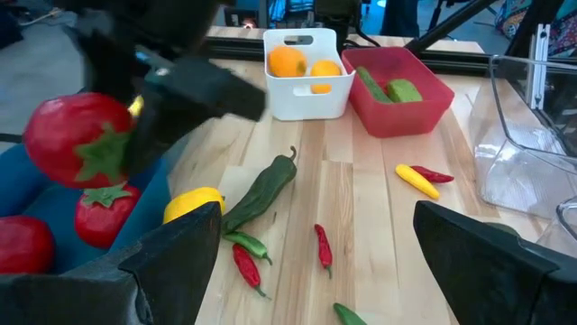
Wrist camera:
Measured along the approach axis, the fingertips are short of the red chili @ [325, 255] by 157 mm.
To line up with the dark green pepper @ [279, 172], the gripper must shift left.
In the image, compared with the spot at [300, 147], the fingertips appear lower.
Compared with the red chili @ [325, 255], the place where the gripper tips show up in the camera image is higher.
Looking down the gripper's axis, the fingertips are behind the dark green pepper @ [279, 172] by 239 mm.
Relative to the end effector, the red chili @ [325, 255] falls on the right.
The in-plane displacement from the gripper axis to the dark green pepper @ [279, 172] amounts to 25 mm left and 76 mm down.
